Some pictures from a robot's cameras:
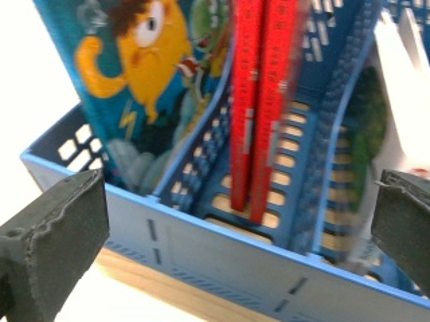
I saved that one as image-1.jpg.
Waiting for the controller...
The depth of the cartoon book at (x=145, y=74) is 0.199m.
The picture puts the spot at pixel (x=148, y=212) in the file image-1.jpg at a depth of 0.150m.
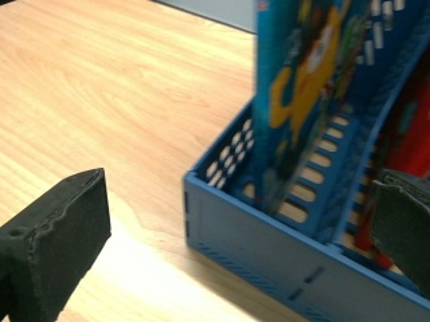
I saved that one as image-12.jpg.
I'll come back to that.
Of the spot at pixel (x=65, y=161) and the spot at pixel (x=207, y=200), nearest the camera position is the spot at pixel (x=207, y=200).
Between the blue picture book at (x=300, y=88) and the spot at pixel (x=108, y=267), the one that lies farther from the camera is the spot at pixel (x=108, y=267).
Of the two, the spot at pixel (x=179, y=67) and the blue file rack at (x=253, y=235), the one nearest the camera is the blue file rack at (x=253, y=235).
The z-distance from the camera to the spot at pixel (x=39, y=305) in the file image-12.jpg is 0.058m.
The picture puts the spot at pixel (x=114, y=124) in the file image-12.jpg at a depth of 0.313m.
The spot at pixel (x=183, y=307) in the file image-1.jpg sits 0.200m from the camera.
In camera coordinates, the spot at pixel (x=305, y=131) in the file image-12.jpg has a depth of 0.225m.
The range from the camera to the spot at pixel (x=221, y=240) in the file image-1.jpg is 0.142m.
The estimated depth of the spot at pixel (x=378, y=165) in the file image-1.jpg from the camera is 0.153m.
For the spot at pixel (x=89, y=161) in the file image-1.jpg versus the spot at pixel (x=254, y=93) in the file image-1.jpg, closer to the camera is the spot at pixel (x=254, y=93) in the file image-1.jpg.
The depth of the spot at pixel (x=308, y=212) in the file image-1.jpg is 0.187m.
